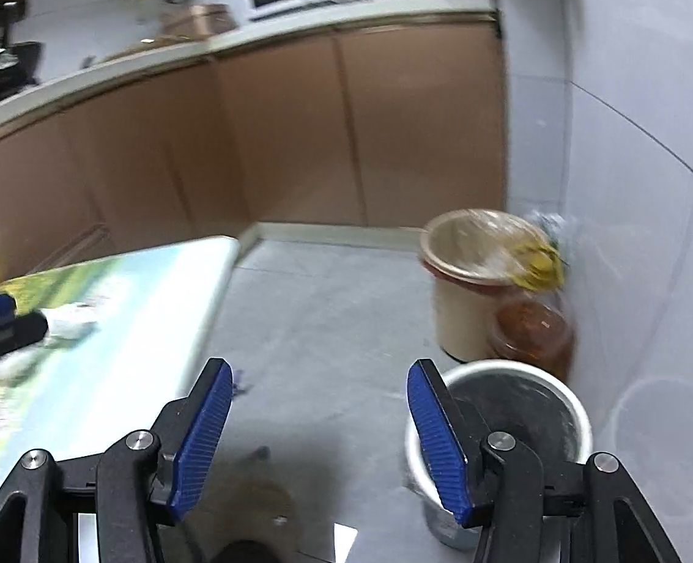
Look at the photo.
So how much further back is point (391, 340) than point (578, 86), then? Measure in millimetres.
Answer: 388
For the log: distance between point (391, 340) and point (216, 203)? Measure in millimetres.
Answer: 740
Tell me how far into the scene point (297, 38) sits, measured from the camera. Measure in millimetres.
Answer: 945
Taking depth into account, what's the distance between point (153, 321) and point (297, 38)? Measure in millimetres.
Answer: 952
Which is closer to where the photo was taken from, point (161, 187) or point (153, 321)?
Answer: point (153, 321)
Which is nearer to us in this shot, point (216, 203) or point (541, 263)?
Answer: point (541, 263)
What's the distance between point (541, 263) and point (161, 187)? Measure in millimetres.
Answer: 978
